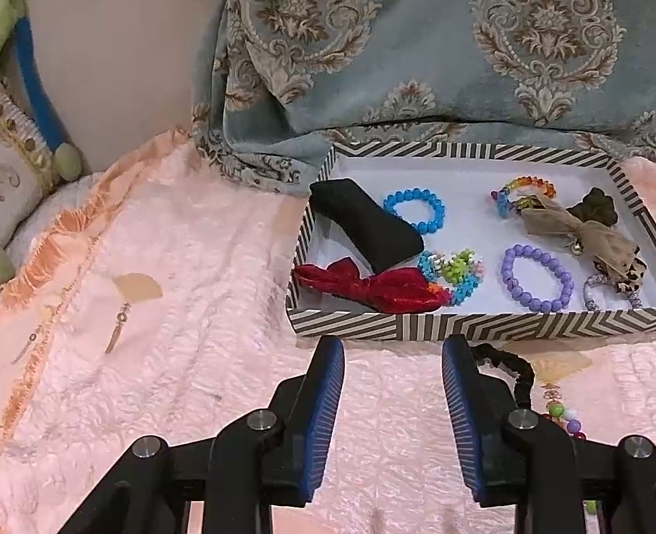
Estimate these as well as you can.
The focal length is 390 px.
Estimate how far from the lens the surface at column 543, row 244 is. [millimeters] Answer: Estimated at 318 mm.
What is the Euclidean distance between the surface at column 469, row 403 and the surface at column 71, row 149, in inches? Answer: Around 32.3 in, point to point.
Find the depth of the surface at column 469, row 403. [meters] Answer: Approximately 0.083 m.
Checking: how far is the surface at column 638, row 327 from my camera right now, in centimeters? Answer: It's roughly 23.0 cm from the lens.
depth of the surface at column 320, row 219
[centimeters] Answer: I'd say 36.1 cm.
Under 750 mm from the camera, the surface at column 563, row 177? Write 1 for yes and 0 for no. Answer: 1
